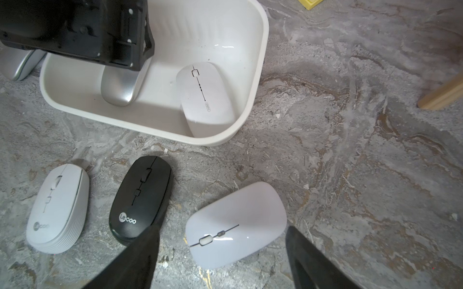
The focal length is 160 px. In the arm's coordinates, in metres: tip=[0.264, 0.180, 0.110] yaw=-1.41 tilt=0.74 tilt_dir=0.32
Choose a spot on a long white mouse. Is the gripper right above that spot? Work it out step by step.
Long white mouse: pixel (201, 92)
Spot straight below the gripper: (233, 214)
Gap right in the image ≈ -0.036 m
Gap up in the image ≈ 0.129 m
Image right, in the arm's axes = (cos(yaw), sin(yaw)) = (cos(-1.41), sin(-1.41)) = (0.160, -0.987)
Image up, in the arm's axes = (-sin(yaw), cos(yaw)) = (0.987, 0.160)
Move = gap right × image right + gap up × image up = -0.036 × (0.160, -0.987) + 0.129 × (0.987, 0.160) = (0.122, 0.056) m
Goal = tip + move = (0.264, 0.180) + (0.122, 0.056) = (0.386, 0.236) m
Length of the move = √(0.122² + 0.056²) = 0.134 m
Lined up (within 0.02 m)? 0.134 ≥ 0.02, so no
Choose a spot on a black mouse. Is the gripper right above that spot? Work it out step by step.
Black mouse: pixel (139, 208)
Spot straight below the gripper: (233, 214)
Gap right in the image ≈ -0.101 m
Gap up in the image ≈ 0.005 m
Image right, in the arm's axes = (cos(yaw), sin(yaw)) = (cos(-1.41), sin(-1.41)) = (0.160, -0.987)
Image up, in the arm's axes = (-sin(yaw), cos(yaw)) = (0.987, 0.160)
Move = gap right × image right + gap up × image up = -0.101 × (0.160, -0.987) + 0.005 × (0.987, 0.160) = (-0.011, 0.100) m
Goal = tip + move = (0.264, 0.180) + (-0.011, 0.100) = (0.253, 0.280) m
Length of the move = √((-0.011)² + 0.100²) = 0.101 m
Lined up (within 0.02 m)? 0.101 ≥ 0.02, so no
